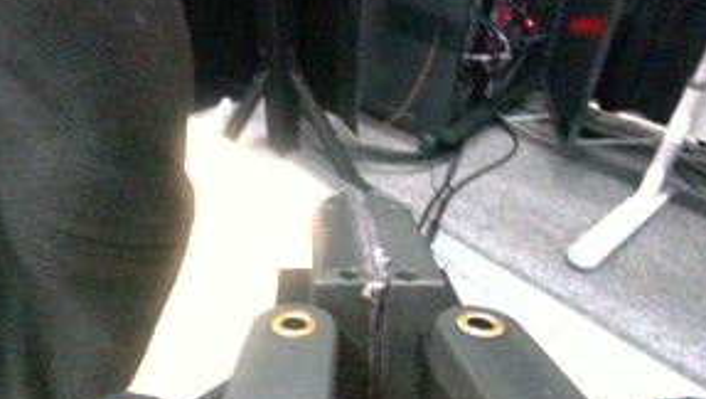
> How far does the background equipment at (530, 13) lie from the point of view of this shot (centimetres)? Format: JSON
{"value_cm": 195.0}
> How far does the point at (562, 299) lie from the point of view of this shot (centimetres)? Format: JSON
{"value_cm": 134.7}
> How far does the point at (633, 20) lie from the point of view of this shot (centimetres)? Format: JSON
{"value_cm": 182.4}
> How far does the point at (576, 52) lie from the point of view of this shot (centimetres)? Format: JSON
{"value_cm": 168.5}
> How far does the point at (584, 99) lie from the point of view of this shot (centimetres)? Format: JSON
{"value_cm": 158.8}
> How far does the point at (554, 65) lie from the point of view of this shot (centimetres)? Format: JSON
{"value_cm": 190.9}
